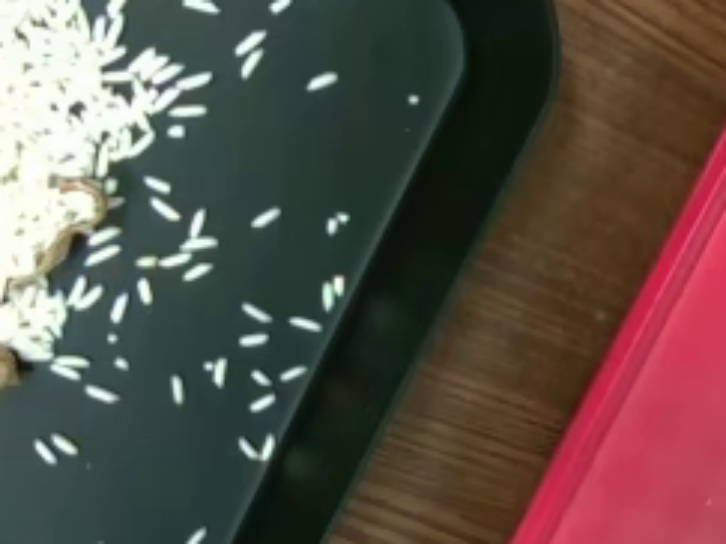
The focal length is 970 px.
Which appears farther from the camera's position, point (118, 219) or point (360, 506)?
point (360, 506)

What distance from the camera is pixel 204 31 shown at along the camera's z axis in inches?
7.96

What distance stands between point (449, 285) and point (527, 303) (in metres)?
0.04

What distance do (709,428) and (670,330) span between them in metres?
0.03

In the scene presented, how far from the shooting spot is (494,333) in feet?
0.73

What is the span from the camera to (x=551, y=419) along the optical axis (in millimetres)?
228

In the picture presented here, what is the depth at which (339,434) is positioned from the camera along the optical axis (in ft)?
0.70

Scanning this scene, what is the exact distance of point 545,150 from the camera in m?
0.21

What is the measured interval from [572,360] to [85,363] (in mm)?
106

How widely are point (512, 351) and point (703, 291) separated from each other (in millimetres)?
48

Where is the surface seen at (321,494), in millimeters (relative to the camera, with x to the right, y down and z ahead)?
(-8, 48, 211)

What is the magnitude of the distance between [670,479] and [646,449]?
11mm

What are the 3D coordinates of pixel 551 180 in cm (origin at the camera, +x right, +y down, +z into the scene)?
(4.2, -2.0, 21.6)

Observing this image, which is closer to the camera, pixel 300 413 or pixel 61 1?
pixel 61 1

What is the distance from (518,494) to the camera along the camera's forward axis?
232 mm

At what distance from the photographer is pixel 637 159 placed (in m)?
0.22

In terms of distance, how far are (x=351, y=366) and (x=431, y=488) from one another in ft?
0.13

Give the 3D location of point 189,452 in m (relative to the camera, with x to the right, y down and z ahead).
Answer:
(-0.037, 0.040, 0.221)

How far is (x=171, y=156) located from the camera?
0.680ft

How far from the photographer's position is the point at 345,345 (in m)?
0.22
